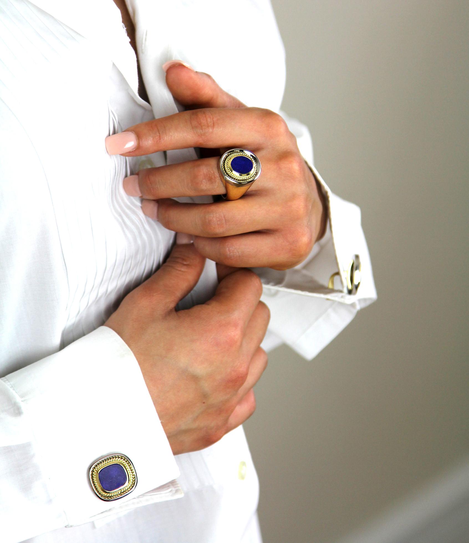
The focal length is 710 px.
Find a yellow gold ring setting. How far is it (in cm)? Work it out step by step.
Position in the image: (238, 171)
Edges: (231, 199), (244, 149)
Apparent size = √((244 - 231)² + (199 - 149)²) = 52 px
Physical size ≈ 2.7 cm
Distance from the camera = focal length × physical size / apparent size = 710 × 2.7 / 52 = 36.9 cm
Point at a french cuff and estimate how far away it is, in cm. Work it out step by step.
Position in the image: (96, 428)
Edges: (64, 348), (130, 508)
Apparent size = √((130 - 64)² + (508 - 348)²) = 173 px
Physical size ≈ 8.4 cm
Distance from the camera = focal length × physical size / apparent size = 710 × 8.4 / 173 = 34.5 cm
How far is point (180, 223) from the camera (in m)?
0.386
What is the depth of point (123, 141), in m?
0.352
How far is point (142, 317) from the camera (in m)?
0.375
